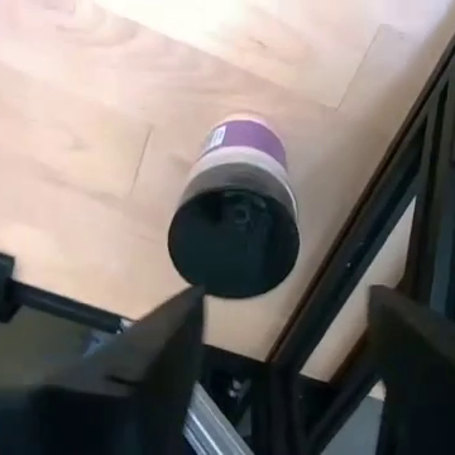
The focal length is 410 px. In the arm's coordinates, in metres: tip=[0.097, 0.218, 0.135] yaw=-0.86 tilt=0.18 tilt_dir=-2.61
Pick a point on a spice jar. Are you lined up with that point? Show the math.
Spice jar: at (234, 221)
Spot straight below the gripper: (283, 235)
Offset right in the image ≈ -0.016 m
Offset up in the image ≈ 0.004 m
Image right, in the arm's axes = (cos(yaw), sin(yaw)) = (cos(-0.86), sin(-0.86)) = (0.652, -0.758)
Image up, in the arm's axes = (-sin(yaw), cos(yaw)) = (0.758, 0.652)
Move = offset right × image right + offset up × image up = -0.016 × (0.652, -0.758) + 0.004 × (0.758, 0.652) = (-0.007, 0.015) m
New position = tip + move = (0.097, 0.218) + (-0.007, 0.015) = (0.090, 0.233) m
Length of the move = √((-0.007)² + 0.015²) = 0.017 m
Lined up (within 0.02 m)? 0.017 < 0.02, so yes
